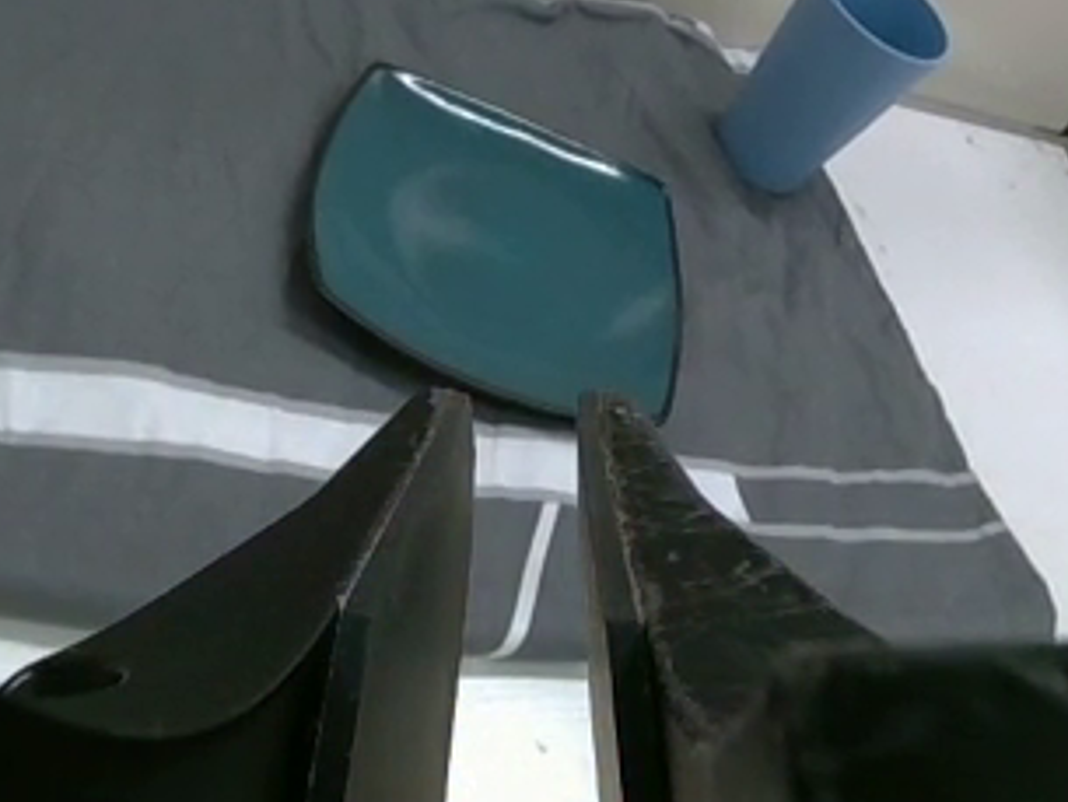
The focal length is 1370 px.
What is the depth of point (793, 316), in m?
0.720
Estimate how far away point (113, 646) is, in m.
0.080
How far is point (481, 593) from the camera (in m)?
0.513
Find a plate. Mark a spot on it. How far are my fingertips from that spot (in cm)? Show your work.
Where the fingertips would meet: at (515, 414), depth ≈ 14.9 cm
Plate: at (505, 246), depth ≈ 63.6 cm
Forward = object depth − fingertip depth = 63.6 − 14.9 = 48.7 cm
Right of the fingertips ≈ -2.4 cm
Down from the fingertips ≈ -2.5 cm
Straight-line distance = √(forward² + right² + down²) = √(48.7² + (-2.4)² + (-2.5)²) = 48.8 cm
